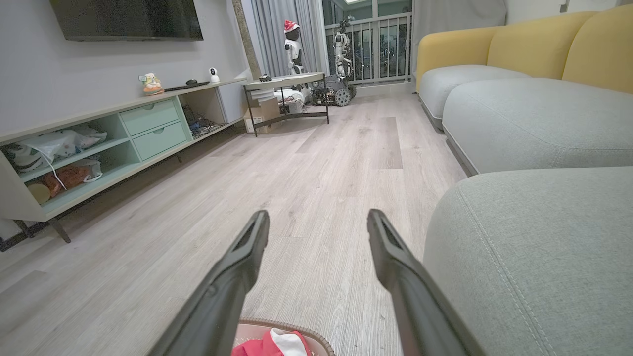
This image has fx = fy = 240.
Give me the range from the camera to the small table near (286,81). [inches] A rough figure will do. 84in
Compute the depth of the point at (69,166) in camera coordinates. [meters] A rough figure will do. 1.25m
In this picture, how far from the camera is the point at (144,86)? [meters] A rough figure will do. 1.80m
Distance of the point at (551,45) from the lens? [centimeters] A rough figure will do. 140cm
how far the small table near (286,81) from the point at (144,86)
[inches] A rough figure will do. 42in
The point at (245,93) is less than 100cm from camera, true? No
